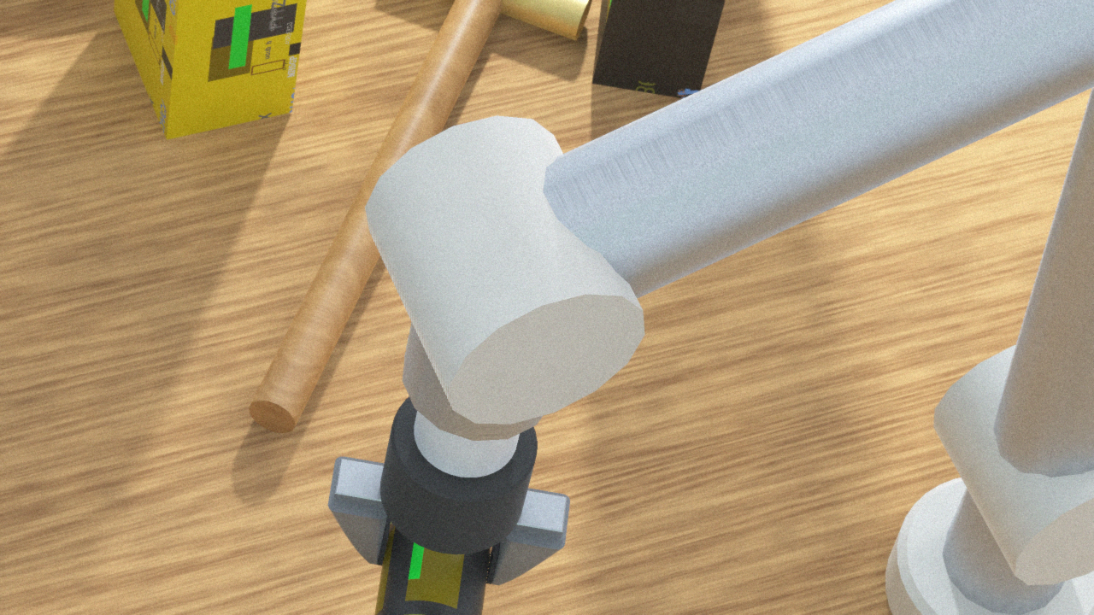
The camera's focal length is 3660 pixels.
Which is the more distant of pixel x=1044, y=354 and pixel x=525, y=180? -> Pixel x=1044, y=354.
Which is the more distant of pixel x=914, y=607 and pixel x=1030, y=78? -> Pixel x=914, y=607.
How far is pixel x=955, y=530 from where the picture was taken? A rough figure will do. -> 1.8 m.
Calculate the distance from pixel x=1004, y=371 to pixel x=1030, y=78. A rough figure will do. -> 0.4 m.
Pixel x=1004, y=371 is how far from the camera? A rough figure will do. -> 1.7 m.
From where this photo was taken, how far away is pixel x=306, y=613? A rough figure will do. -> 1.8 m.
